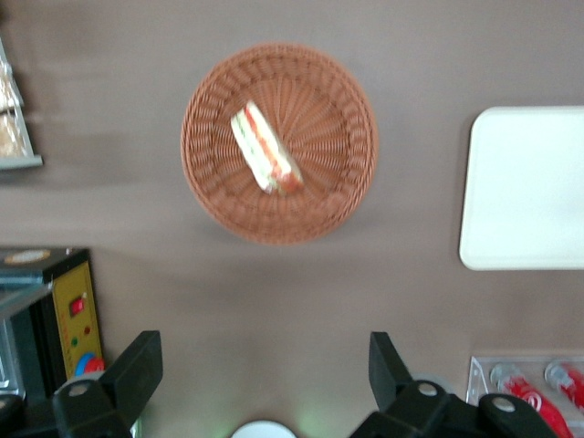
The sandwich seen at <264, 147> is approximately 58 mm in width.
The length of the sandwich seen at <264, 147> is about 145 mm.
